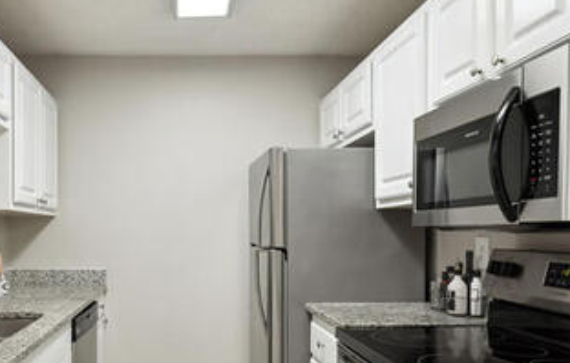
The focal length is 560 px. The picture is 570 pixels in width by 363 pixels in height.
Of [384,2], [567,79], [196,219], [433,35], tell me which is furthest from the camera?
[196,219]

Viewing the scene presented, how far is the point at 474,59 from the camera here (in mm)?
1990

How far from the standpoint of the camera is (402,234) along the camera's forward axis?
108 inches

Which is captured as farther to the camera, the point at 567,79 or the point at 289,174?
the point at 289,174

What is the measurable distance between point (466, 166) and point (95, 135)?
2485 mm

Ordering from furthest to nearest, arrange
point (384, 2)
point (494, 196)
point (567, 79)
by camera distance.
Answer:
1. point (384, 2)
2. point (494, 196)
3. point (567, 79)

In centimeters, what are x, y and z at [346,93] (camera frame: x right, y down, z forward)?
(31, -47, 326)

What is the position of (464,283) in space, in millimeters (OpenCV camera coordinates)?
(734, 439, 2458)

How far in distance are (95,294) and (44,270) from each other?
21.7 inches

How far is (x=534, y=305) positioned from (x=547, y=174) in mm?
686

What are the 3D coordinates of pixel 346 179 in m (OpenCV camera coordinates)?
(0.27, 0.00, 2.75)

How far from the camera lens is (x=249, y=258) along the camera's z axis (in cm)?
363

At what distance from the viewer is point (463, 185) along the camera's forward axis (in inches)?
75.9

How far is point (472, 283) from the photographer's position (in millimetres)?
2397

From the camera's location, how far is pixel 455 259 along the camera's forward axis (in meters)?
2.81

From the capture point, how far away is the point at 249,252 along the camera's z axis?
3621 millimetres

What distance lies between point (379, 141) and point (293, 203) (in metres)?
0.48

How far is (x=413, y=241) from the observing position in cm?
276

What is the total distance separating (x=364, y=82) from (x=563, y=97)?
5.06 feet

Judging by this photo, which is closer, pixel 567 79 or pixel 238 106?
pixel 567 79

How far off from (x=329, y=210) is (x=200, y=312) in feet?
4.53

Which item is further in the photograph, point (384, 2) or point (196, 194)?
point (196, 194)

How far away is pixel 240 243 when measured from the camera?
3664 millimetres
